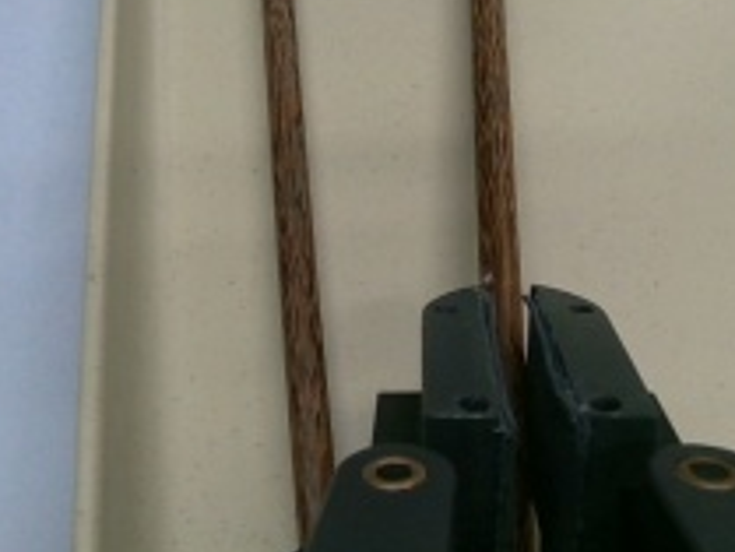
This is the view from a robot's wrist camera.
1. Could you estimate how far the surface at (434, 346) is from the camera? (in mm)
89 mm.
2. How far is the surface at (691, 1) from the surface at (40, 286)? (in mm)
152 mm.
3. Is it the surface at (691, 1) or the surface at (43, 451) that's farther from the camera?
The surface at (691, 1).
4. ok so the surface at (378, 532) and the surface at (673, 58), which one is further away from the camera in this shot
The surface at (673, 58).
